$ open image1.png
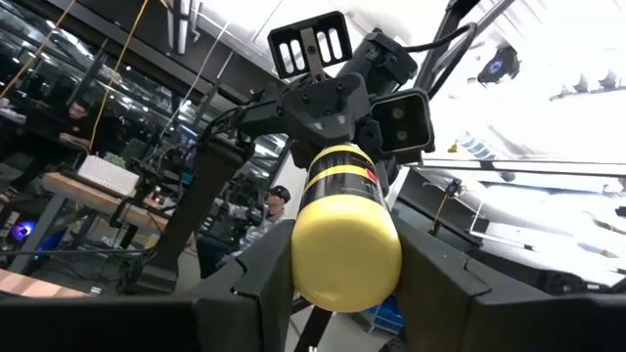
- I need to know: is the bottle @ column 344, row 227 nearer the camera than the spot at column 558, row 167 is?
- Yes
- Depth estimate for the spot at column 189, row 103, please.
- 396 cm
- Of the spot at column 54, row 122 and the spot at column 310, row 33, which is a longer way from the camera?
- The spot at column 54, row 122
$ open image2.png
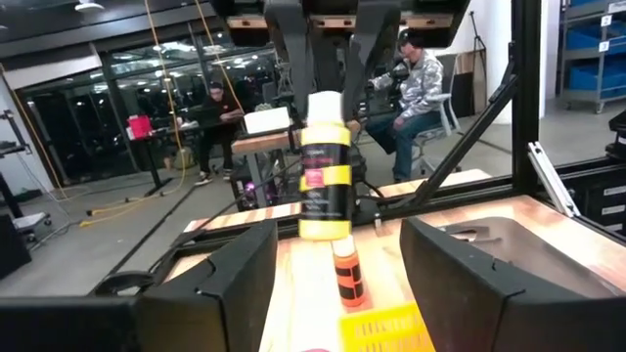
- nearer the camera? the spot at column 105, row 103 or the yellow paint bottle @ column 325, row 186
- The yellow paint bottle @ column 325, row 186
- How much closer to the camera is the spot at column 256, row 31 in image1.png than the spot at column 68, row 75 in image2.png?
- 83 cm
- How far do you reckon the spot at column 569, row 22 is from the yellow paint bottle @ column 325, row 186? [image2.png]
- 514 cm
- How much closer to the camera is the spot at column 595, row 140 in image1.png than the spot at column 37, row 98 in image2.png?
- 215 cm
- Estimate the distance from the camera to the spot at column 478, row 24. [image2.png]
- 402 cm
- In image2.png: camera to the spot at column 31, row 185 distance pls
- 438 cm
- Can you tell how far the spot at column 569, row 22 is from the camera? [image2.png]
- 382 cm
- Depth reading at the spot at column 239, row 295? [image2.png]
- 7 cm
